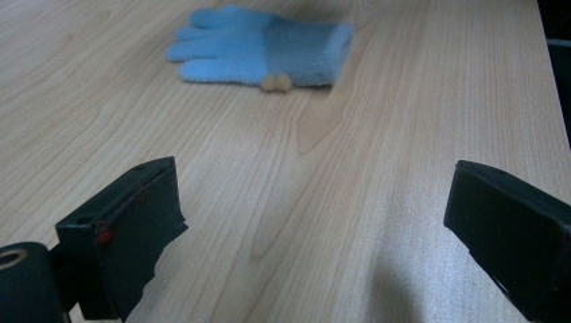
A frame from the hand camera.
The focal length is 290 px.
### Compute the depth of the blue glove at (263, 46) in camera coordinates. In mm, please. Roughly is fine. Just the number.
191

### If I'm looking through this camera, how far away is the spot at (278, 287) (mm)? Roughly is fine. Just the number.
111

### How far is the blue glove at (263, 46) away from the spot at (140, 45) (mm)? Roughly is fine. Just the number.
101

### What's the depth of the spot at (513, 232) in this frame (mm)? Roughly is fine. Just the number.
67

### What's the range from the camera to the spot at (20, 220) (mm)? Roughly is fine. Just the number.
135

